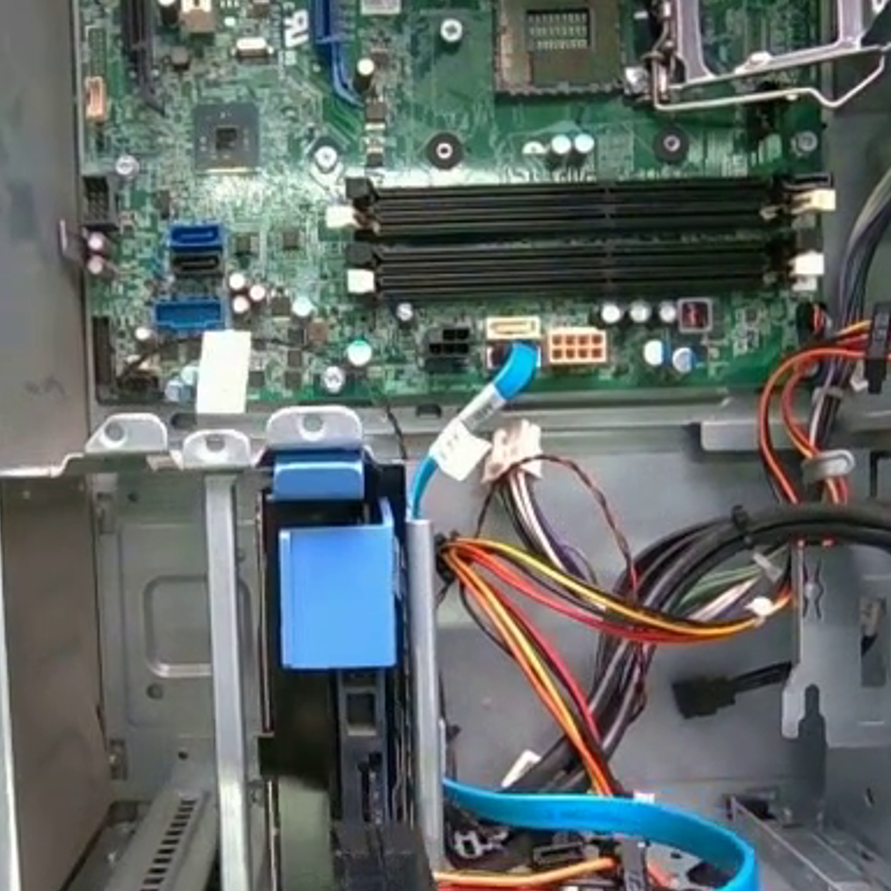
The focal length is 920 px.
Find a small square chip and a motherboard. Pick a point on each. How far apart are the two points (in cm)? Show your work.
Small square chip: pixel (555, 10), depth ≈ 29.9 cm
Motherboard: pixel (390, 158), depth ≈ 30.3 cm
Offset across the image ≈ 7.2 cm
Depth offset = 30.3 − 29.9 = 0.4 cm
Total distance = √(offset across the image² + depth offset²) = √(7.2² + 0.4²) = 7.2 cm
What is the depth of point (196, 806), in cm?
30.3
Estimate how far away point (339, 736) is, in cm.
17.6
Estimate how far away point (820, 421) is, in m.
0.291
